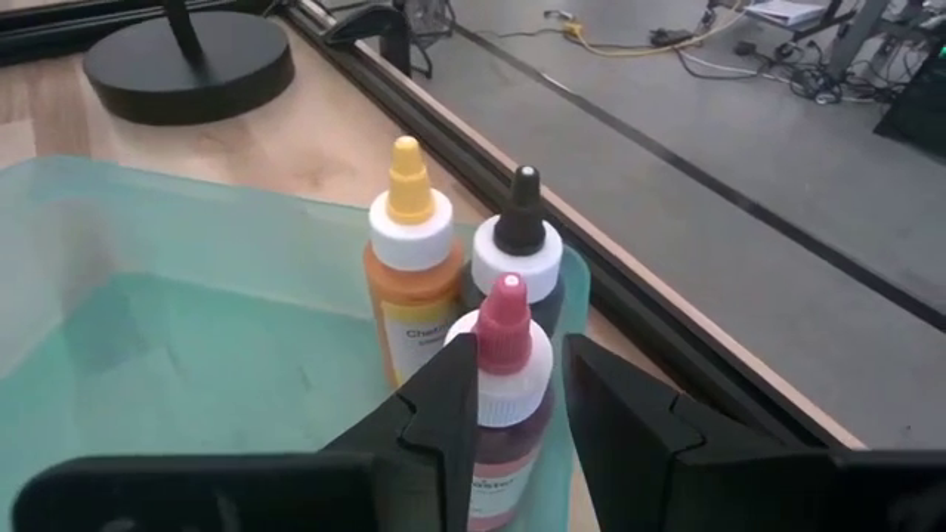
the red cap physical width (m): 0.012
distance camera to the red cap (m): 0.106
measured depth of the teal tray (m): 0.229
